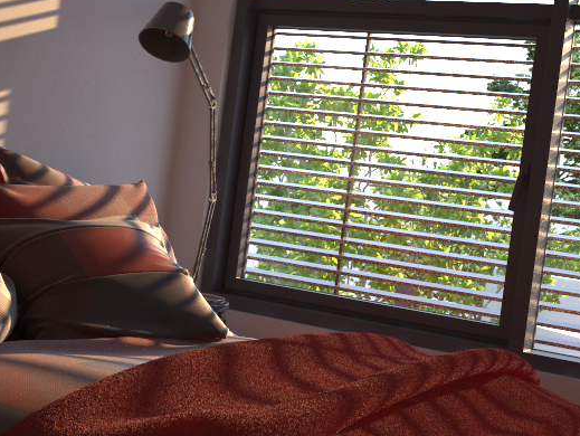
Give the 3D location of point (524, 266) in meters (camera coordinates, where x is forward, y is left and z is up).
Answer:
(3.87, -0.93, -0.19)

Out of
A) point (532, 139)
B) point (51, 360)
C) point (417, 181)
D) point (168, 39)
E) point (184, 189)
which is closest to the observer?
point (51, 360)

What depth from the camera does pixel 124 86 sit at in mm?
4246

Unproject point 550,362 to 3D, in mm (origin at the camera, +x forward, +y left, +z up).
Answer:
(3807, -1011, -562)

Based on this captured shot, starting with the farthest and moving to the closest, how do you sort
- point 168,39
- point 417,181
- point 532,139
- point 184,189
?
point 184,189 → point 417,181 → point 532,139 → point 168,39

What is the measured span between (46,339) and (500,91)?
7.43ft

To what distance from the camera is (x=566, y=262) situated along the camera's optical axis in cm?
391

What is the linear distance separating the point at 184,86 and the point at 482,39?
1396mm

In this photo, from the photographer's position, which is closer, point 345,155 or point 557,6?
point 557,6

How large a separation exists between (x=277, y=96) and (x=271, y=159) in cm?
29

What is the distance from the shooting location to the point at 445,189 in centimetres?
417

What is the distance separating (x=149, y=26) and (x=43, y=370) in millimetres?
1746

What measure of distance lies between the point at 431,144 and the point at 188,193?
1.16 meters

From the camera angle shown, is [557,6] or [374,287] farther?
[374,287]

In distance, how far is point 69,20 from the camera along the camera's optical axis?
3910mm

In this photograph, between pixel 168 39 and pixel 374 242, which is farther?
pixel 374 242

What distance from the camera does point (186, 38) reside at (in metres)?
3.54

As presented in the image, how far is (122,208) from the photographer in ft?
11.1

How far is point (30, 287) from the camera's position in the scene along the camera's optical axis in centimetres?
274

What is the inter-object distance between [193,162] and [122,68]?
59 centimetres

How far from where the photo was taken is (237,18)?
15.0 ft

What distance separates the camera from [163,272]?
287 centimetres

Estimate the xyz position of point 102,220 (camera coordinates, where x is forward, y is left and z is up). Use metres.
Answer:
(3.05, 0.57, -0.01)
